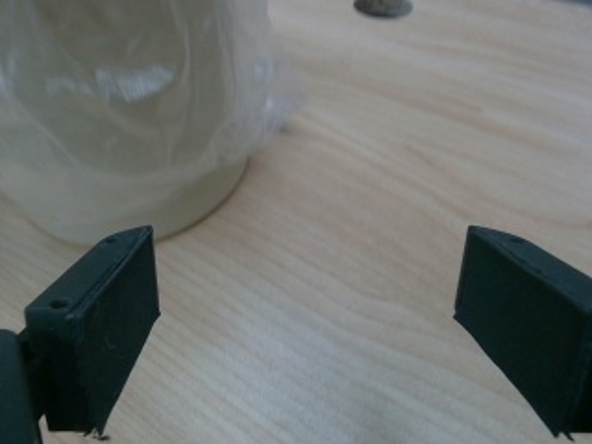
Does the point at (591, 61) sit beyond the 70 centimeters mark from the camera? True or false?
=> false
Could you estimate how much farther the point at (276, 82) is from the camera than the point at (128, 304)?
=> 18.9 centimeters
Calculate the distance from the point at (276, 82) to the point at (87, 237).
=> 15.5 centimeters
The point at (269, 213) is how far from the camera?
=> 20.5 centimeters
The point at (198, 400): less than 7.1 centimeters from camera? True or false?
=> false
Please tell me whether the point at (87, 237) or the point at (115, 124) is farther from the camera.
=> the point at (87, 237)
